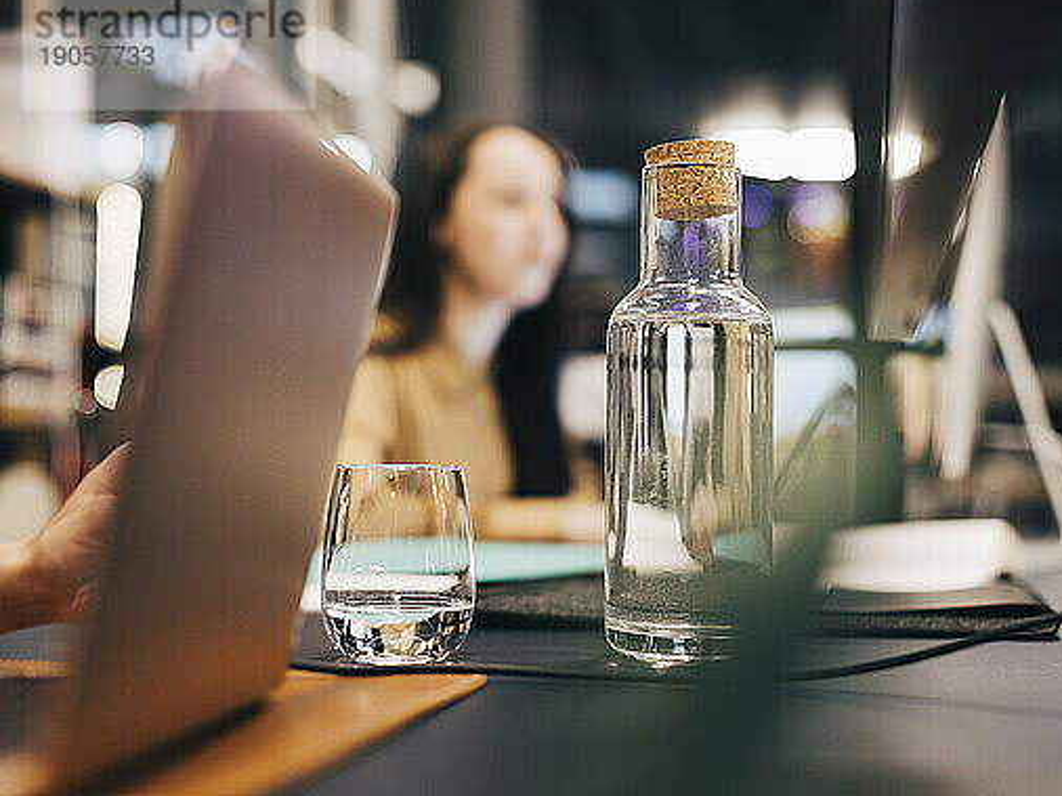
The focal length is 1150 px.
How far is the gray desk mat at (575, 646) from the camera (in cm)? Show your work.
Endpoints: (305, 626), (1056, 636)
True span ~ 37.5 cm
Span in pixels = sqrt((1056 - 305)**2 + (636 - 626)**2) = 751 px
Distance = focal length * true span / span in pixels = 1150 * 37.5 / 751 = 57.4 cm
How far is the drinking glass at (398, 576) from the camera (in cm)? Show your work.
Endpoints: (398, 463), (398, 666)
True span ~ 8.6 cm
Span in pixels = 666 - 463 = 203 px
Distance = focal length * true span / span in pixels = 1150 * 8.6 / 203 = 48.7 cm
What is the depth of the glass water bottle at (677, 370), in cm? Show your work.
Endpoints: (690, 140), (687, 663)
True span ~ 22.7 cm
Span in pixels = sqrt((690 - 687)**2 + (663 - 140)**2) = 523 px
Distance = focal length * true span / span in pixels = 1150 * 22.7 / 523 = 49.9 cm
